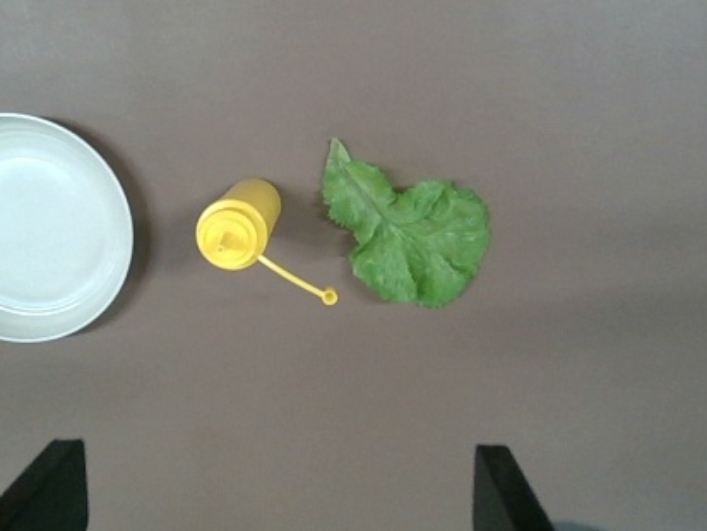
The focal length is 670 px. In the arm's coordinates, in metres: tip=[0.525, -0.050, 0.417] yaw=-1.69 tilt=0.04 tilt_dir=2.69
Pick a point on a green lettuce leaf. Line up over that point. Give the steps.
Green lettuce leaf: at (415, 237)
Going straight down, the gripper lands at: (318, 211)
Error right in the image ~ 0.082 m
Error up in the image ~ -0.021 m
Image right, in the arm's axes = (cos(yaw), sin(yaw)) = (cos(-1.69), sin(-1.69)) = (-0.119, -0.993)
Image up, in the arm's axes = (-sin(yaw), cos(yaw)) = (0.993, -0.119)
Move = error right * image right + error up * image up = 0.082 * (-0.119, -0.993) + (-0.021) * (0.993, -0.119) = (-0.031, -0.079) m
Target = tip + move = (0.525, -0.050) + (-0.031, -0.079) = (0.494, -0.129) m
Length of the move = sqrt((-0.031)**2 + (-0.079)**2) = 0.085 m
Lined up before the move (within 0.02 m)? 0.085 >= 0.02, so no
